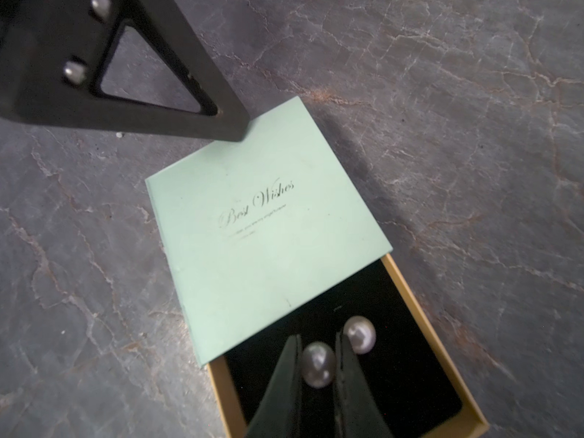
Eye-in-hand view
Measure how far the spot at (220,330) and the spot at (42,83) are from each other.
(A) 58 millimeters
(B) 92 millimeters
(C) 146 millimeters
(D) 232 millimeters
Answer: (B) 92 millimeters
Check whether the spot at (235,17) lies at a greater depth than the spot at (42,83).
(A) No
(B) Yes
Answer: (B) Yes
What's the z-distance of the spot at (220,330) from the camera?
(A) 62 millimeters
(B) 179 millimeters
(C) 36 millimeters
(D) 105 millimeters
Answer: (D) 105 millimeters
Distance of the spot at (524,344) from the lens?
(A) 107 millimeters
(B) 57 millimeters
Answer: (A) 107 millimeters
